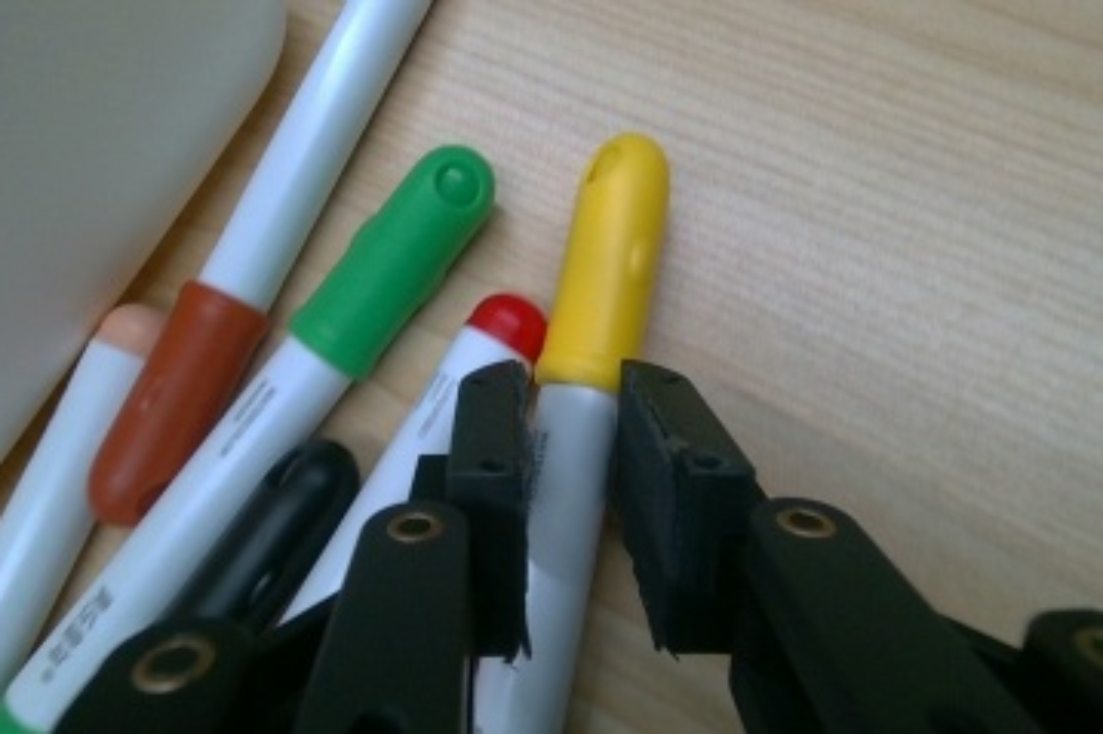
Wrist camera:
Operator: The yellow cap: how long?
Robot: That's around 0.037 metres.
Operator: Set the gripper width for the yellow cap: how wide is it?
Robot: 0.012 metres wide.
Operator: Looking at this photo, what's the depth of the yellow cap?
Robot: Maybe 0.092 metres.
